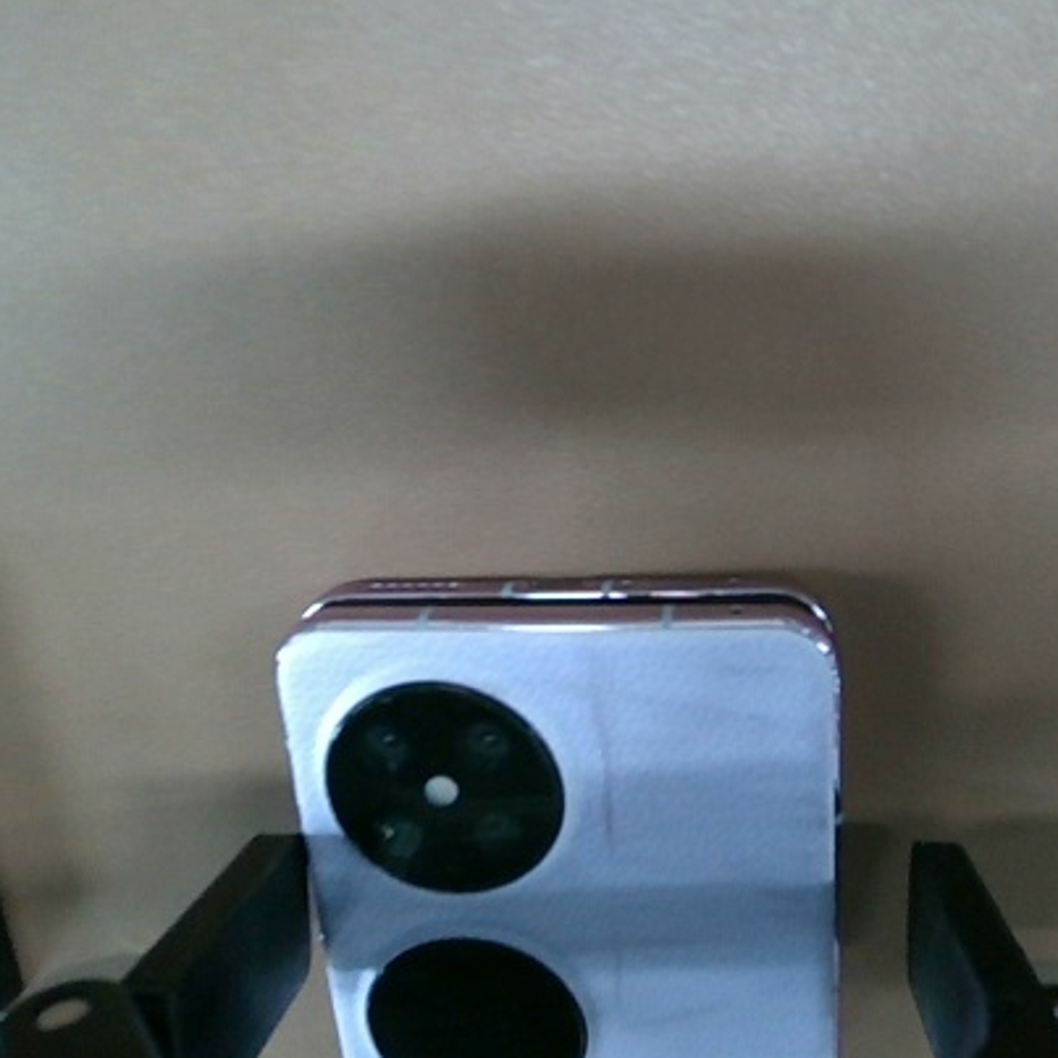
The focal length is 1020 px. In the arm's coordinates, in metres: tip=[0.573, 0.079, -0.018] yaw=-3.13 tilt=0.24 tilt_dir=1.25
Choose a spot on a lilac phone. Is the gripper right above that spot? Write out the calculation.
Lilac phone: at (578, 823)
Spot straight below the gripper: (613, 863)
Offset right in the picture ≈ 0.000 m
Offset up in the picture ≈ 0.024 m
Picture right, in the arm's axes = (cos(yaw), sin(yaw)) = (cos(-3.13), sin(-3.13)) = (-1.000, -0.012)
Picture up, in the arm's axes = (-sin(yaw), cos(yaw)) = (0.012, -1.000)
Move = offset right × picture right + offset up × picture up = 0.000 × (-1.000, -0.012) + 0.024 × (0.012, -1.000) = (0.000, -0.024) m
Goal = tip + move = (0.573, 0.079) + (0.000, -0.024) = (0.573, 0.055) m
Length of the move = √(0.000² + (-0.024)²) = 0.024 m
Lined up (within 0.02 m)? 0.024 ≥ 0.02, so no
